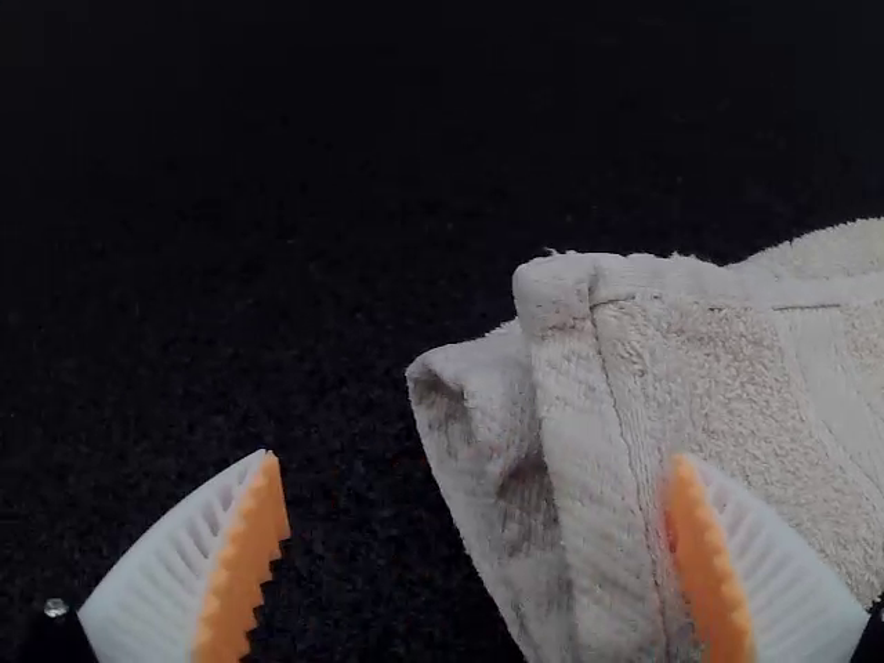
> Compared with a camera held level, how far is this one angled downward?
About 52 deg.
